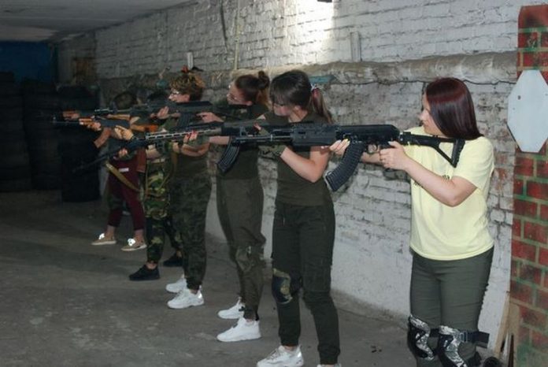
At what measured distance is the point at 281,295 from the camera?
4.11 meters

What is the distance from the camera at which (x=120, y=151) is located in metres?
5.37

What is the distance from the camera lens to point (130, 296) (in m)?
5.96

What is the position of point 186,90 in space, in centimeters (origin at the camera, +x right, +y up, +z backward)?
(-65, 69, -537)

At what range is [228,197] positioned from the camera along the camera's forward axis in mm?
4762

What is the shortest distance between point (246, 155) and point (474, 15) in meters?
1.68

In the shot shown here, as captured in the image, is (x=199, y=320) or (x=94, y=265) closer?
(x=199, y=320)

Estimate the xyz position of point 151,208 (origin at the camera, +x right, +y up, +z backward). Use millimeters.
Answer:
(-1024, -207, -6039)

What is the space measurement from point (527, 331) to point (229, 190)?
201 cm

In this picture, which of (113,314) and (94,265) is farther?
(94,265)

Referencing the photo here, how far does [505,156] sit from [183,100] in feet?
7.80

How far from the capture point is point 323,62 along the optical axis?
5.94m

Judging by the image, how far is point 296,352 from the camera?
433cm

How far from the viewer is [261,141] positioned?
11.9ft

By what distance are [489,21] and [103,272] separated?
13.9 ft

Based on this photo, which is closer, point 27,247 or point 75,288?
point 75,288

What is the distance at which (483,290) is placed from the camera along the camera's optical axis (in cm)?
320

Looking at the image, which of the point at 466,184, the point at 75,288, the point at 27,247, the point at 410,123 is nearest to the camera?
the point at 466,184

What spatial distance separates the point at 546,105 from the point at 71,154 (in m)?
8.09

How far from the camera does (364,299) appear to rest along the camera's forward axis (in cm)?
550

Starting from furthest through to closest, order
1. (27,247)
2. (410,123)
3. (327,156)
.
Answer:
(27,247) > (410,123) > (327,156)

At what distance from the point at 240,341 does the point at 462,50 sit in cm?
237

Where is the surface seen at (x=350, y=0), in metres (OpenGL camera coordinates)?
(0.59, 1.40, -5.53)
